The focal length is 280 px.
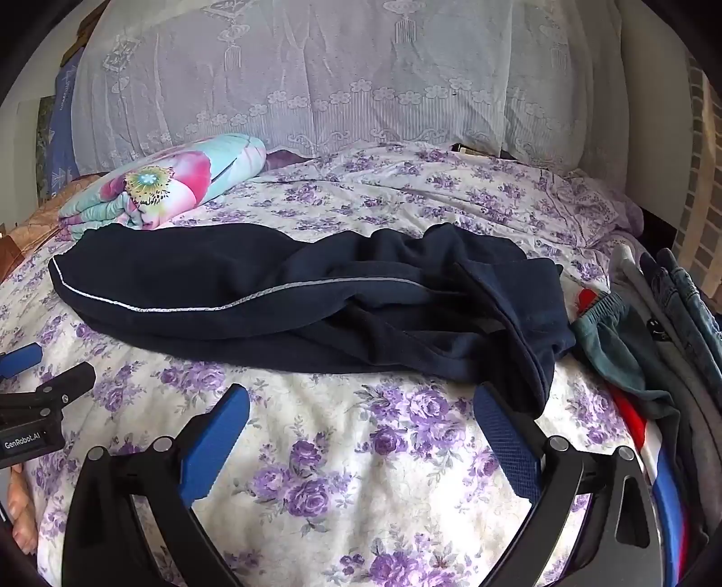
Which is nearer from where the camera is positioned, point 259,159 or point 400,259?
point 400,259

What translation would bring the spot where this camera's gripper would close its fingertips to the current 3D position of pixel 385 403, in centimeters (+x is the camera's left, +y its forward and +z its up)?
(-1.3, 3.1, -2.1)

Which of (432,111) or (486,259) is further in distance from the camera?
(432,111)

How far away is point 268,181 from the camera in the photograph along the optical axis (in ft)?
1.868

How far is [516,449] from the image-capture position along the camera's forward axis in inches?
2.69

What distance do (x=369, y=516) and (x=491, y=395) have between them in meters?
0.082

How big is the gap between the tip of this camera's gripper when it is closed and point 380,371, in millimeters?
53

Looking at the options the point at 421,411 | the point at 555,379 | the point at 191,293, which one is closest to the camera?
the point at 421,411

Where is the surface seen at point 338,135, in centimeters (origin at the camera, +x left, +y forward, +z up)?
(5.9, 57.9, 41.6)

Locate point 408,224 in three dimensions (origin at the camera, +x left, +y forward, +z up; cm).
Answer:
(-7.2, 42.0, 13.0)

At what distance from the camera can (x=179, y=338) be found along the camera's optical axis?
0.174 m

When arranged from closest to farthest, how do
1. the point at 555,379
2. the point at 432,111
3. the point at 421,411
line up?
1. the point at 421,411
2. the point at 555,379
3. the point at 432,111

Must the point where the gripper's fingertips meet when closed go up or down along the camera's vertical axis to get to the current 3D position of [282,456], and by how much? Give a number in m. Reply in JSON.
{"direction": "down", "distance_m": 0.042}

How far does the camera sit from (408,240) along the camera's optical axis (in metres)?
0.271

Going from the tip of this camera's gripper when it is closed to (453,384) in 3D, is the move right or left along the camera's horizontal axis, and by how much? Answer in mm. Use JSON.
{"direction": "right", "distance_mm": 62}

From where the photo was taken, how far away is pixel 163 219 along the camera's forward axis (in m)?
0.343

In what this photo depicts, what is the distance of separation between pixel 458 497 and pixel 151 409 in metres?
0.195

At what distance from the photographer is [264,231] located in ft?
0.901

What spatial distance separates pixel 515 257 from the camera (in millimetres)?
348

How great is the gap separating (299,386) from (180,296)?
0.137 metres

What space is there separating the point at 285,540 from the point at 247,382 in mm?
102

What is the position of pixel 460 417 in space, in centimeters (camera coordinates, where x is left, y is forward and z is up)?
(-6.2, 15.9, -7.0)

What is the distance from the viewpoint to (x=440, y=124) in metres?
0.502

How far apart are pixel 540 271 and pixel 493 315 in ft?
0.340

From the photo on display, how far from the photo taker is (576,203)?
1.540ft

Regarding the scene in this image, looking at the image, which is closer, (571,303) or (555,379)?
(555,379)

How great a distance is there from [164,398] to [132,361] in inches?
2.21
